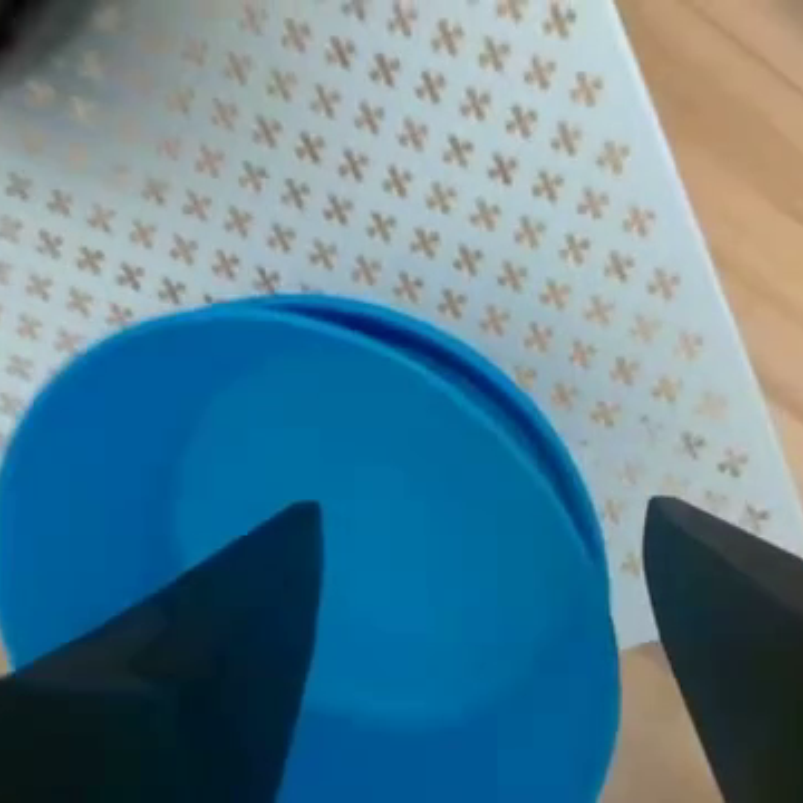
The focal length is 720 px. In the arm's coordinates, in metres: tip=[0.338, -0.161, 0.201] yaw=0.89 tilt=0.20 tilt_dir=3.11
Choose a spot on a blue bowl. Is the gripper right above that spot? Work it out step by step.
Blue bowl: at (239, 409)
Where the gripper would land: (495, 455)
Offset right in the image ≈ -0.056 m
Offset up in the image ≈ 0.009 m
Image right, in the arm's axes = (cos(yaw), sin(yaw)) = (cos(0.89), sin(0.89)) = (0.629, 0.777)
Image up, in the arm's axes = (-sin(yaw), cos(yaw)) = (-0.777, 0.629)
Move = offset right · image right + offset up · image up = -0.056 · (0.629, 0.777) + 0.009 · (-0.777, 0.629) = (-0.042, -0.038) m
Target = tip + move = (0.338, -0.161) + (-0.042, -0.038) = (0.296, -0.199) m
Distance to move = √((-0.042)² + (-0.038)²) = 0.057 m
Lined up (within 0.02 m)? 0.057 ≥ 0.02, so no
